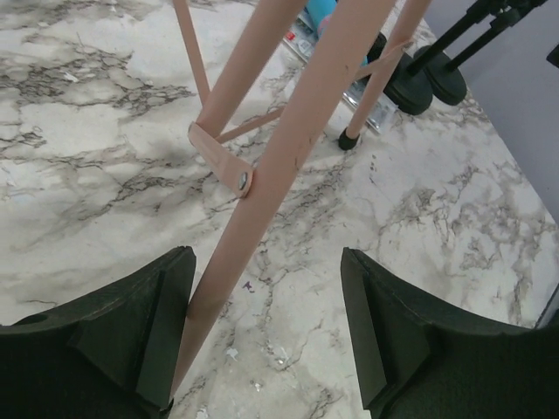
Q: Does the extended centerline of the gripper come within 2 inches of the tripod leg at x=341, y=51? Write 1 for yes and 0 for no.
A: 0
